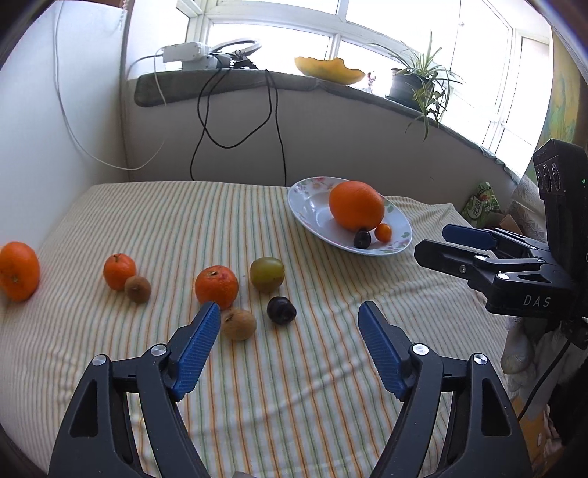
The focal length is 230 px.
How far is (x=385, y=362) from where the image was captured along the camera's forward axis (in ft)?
0.242

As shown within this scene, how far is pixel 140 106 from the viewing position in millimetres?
351

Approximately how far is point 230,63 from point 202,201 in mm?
405

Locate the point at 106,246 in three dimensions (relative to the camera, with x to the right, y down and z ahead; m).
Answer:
(-0.220, 0.002, 0.206)

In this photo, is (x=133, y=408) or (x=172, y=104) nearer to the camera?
(x=133, y=408)

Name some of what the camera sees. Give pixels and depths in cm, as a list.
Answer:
- tangerine [216,287]: 17.0 cm
- brown kiwi-like fruit [239,324]: 15.5 cm
- green plum [267,274]: 19.7 cm
- floral plate [305,206]: 29.9 cm
- dark plum [281,310]: 17.4 cm

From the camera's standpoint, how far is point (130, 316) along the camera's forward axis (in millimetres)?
157

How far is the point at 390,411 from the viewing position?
0.131m

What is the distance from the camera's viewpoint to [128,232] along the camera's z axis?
0.752ft

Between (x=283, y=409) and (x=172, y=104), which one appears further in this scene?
(x=172, y=104)

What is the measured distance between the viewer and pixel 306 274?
0.770 feet

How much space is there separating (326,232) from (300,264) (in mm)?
60

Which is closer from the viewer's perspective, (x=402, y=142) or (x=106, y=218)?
(x=106, y=218)

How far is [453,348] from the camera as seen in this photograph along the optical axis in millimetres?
178

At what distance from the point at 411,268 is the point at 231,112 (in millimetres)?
452

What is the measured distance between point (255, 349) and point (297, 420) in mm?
65

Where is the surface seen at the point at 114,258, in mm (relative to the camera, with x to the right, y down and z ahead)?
(-165, 13, 166)

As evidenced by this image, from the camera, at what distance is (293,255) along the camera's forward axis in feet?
0.827
